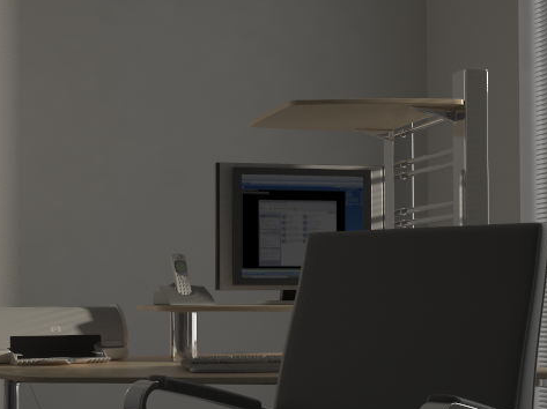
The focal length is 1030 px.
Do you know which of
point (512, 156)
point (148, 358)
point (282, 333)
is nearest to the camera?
point (148, 358)

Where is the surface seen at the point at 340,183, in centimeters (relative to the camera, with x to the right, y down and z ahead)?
(20, -6, 308)

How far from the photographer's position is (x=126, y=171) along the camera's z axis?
453 cm

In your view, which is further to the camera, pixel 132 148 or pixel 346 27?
pixel 346 27

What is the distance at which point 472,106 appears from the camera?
117 inches

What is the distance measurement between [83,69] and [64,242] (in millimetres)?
762

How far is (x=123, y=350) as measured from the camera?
2892 millimetres

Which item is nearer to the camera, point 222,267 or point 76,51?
point 222,267

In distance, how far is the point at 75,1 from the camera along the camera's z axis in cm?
452

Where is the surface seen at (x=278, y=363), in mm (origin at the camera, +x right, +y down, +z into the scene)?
(11, 395, 2528)

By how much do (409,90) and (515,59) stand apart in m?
0.78

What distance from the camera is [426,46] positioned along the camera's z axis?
5062 millimetres

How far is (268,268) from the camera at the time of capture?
3010mm

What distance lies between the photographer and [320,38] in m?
4.89

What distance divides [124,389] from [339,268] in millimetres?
2691

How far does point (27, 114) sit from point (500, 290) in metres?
3.07

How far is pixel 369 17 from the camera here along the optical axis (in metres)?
4.98

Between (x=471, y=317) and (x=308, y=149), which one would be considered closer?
(x=471, y=317)

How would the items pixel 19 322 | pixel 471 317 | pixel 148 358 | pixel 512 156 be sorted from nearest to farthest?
1. pixel 471 317
2. pixel 19 322
3. pixel 148 358
4. pixel 512 156

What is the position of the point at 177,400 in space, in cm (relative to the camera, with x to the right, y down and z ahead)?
(-43, 87, 452)

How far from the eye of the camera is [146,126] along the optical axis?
4.58 m

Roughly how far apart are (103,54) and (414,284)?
2978 mm

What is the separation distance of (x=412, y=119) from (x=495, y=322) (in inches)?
60.9
